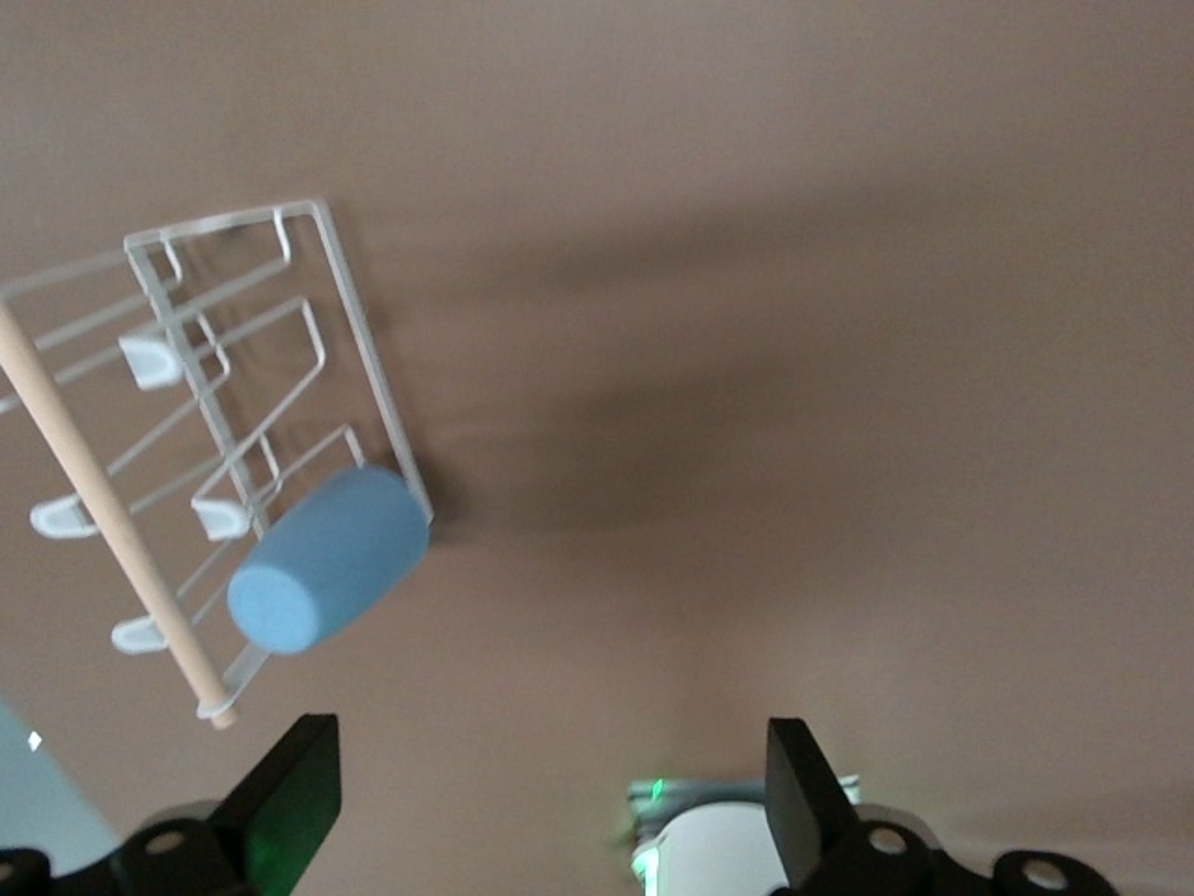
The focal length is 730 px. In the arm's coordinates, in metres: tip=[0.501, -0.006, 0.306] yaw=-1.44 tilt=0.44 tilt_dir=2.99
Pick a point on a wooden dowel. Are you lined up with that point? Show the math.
Wooden dowel: at (103, 506)
Where the gripper would land: (647, 311)
Offset right in the picture ≈ -0.236 m
Offset up in the picture ≈ -0.041 m
Picture right, in the arm's axes = (cos(yaw), sin(yaw)) = (cos(-1.44), sin(-1.44)) = (0.130, -0.991)
Picture up, in the arm's axes = (-sin(yaw), cos(yaw)) = (0.991, 0.130)
Move = offset right × picture right + offset up × picture up = -0.236 × (0.130, -0.991) + (-0.041) × (0.991, 0.130) = (-0.071, 0.229) m
New position = tip + move = (0.501, -0.006) + (-0.071, 0.229) = (0.430, 0.223) m
Length of the move = √((-0.071)² + 0.229²) = 0.240 m
Lined up (within 0.02 m)? 0.240 ≥ 0.02, so no
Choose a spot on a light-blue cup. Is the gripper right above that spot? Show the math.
Light-blue cup: at (331, 557)
Where the gripper would land: (647, 311)
Offset right in the picture ≈ -0.163 m
Offset up in the picture ≈ -0.102 m
Picture right, in the arm's axes = (cos(yaw), sin(yaw)) = (cos(-1.44), sin(-1.44)) = (0.130, -0.991)
Picture up, in the arm's axes = (-sin(yaw), cos(yaw)) = (0.991, 0.130)
Move = offset right × picture right + offset up × picture up = -0.163 × (0.130, -0.991) + (-0.102) × (0.991, 0.130) = (-0.122, 0.148) m
New position = tip + move = (0.501, -0.006) + (-0.122, 0.148) = (0.379, 0.142) m
Length of the move = √((-0.122)² + 0.148²) = 0.192 m
Lined up (within 0.02 m)? 0.192 ≥ 0.02, so no
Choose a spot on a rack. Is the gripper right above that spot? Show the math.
Rack: at (368, 344)
Where the gripper would land: (647, 311)
Offset right in the picture ≈ -0.177 m
Offset up in the picture ≈ -0.024 m
Picture right, in the arm's axes = (cos(yaw), sin(yaw)) = (cos(-1.44), sin(-1.44)) = (0.130, -0.991)
Picture up, in the arm's axes = (-sin(yaw), cos(yaw)) = (0.991, 0.130)
Move = offset right × picture right + offset up × picture up = -0.177 × (0.130, -0.991) + (-0.024) × (0.991, 0.130) = (-0.047, 0.172) m
New position = tip + move = (0.501, -0.006) + (-0.047, 0.172) = (0.454, 0.166) m
Length of the move = √((-0.047)² + 0.172²) = 0.178 m
Lined up (within 0.02 m)? 0.178 ≥ 0.02, so no
